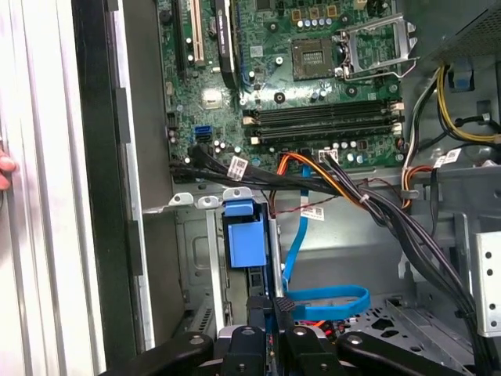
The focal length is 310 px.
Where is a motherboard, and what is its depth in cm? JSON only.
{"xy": [260, 88], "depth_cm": 32.6}
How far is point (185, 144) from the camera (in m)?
0.327
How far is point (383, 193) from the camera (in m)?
0.332
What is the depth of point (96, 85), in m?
0.172
